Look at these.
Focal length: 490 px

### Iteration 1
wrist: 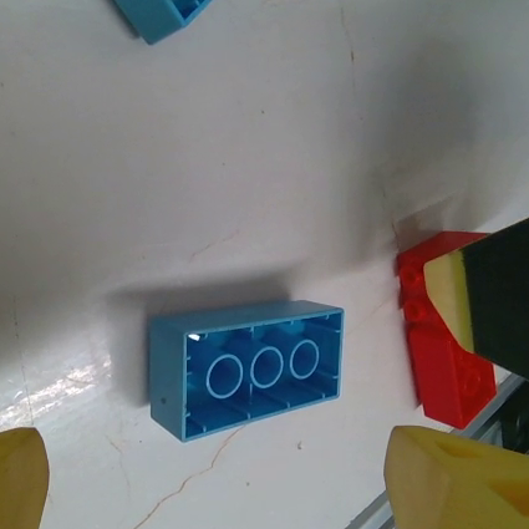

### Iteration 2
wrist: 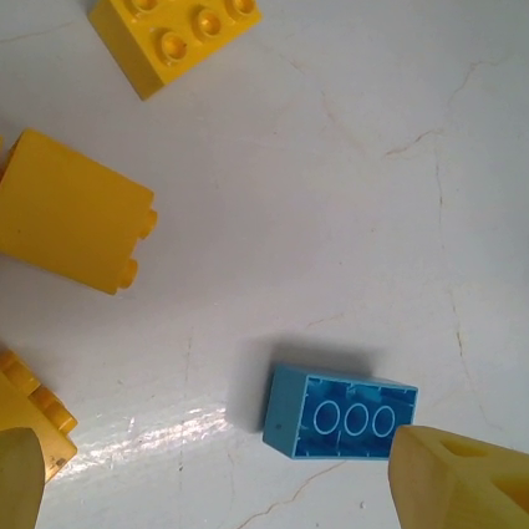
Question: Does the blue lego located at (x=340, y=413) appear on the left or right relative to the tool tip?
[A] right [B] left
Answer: A

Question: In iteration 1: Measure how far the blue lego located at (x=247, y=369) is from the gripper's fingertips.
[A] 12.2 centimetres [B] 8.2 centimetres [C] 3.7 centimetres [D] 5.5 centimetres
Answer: D


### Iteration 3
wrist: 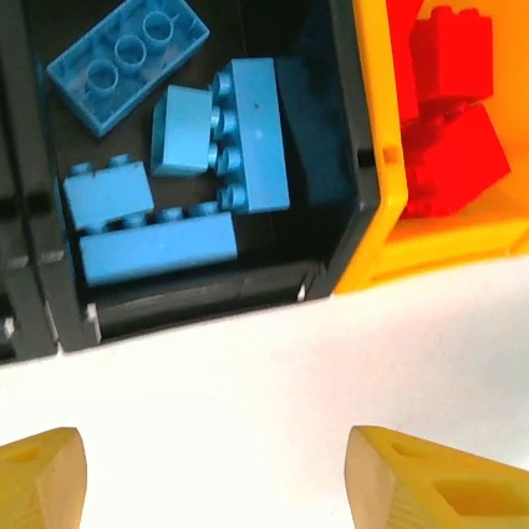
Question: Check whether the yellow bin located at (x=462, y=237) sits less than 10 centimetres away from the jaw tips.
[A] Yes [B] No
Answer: B

